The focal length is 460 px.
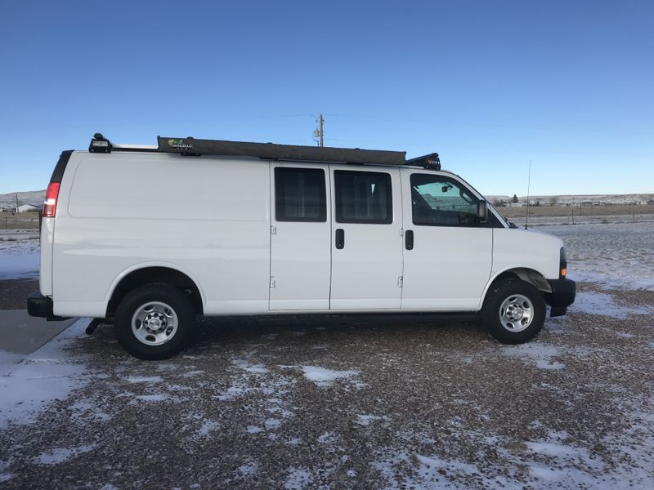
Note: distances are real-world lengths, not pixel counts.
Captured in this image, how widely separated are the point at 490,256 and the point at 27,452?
4.73 metres

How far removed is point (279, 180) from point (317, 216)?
0.57 m

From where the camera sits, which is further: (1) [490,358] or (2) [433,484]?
(1) [490,358]

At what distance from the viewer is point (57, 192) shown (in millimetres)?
4457

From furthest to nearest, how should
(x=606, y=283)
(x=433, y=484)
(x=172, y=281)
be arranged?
(x=606, y=283) → (x=172, y=281) → (x=433, y=484)

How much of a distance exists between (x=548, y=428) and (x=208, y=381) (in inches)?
112

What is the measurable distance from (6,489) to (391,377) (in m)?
3.02

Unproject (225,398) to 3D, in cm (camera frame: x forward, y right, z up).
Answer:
(388, -86, -129)

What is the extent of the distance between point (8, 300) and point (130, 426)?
19.3 feet

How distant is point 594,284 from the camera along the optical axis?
9594 millimetres

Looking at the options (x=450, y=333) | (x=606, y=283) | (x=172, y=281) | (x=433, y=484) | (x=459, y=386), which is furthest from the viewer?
(x=606, y=283)

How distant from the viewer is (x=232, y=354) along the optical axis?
16.8 ft

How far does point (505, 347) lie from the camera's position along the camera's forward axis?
5.43 meters

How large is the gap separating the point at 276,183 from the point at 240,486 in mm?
3134

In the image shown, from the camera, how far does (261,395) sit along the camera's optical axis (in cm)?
394

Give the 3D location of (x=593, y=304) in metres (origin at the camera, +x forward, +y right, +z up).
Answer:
(7.77, 4.51, -1.00)

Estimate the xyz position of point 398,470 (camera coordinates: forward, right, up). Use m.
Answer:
(2.81, 0.44, -1.38)

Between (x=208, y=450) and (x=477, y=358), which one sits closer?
(x=208, y=450)

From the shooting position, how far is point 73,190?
4523mm

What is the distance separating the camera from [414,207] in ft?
17.5

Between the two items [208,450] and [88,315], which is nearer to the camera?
[208,450]

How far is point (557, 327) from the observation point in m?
6.36

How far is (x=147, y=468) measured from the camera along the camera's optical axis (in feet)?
9.22
